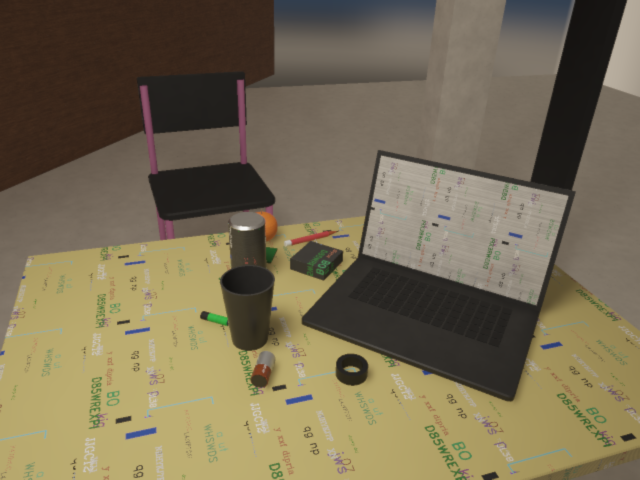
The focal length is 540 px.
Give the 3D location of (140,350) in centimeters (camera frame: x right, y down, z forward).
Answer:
(-27.8, 17.1, 82.9)

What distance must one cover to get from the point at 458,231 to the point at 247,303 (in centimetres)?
41.7

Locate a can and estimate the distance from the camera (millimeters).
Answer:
[247, 239], 938 millimeters

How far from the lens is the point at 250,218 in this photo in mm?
958

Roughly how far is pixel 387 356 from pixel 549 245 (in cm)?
33.7

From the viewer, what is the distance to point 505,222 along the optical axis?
929 mm

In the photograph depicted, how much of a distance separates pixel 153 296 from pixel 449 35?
1401 millimetres

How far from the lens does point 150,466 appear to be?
65.2 centimetres

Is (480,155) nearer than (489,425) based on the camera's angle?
No

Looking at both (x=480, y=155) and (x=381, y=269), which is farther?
(x=480, y=155)

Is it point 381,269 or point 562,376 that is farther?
point 381,269

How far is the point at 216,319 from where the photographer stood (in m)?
0.883

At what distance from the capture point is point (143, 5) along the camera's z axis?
3782mm

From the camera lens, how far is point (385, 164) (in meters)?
1.008

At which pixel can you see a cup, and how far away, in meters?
(248, 308), 0.784 meters

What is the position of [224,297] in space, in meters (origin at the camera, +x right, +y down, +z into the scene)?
(-0.141, 0.085, 0.793)

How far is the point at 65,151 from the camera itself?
3.439m

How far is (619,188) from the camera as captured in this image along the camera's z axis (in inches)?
134.23

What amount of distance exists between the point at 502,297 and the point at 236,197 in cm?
130.4
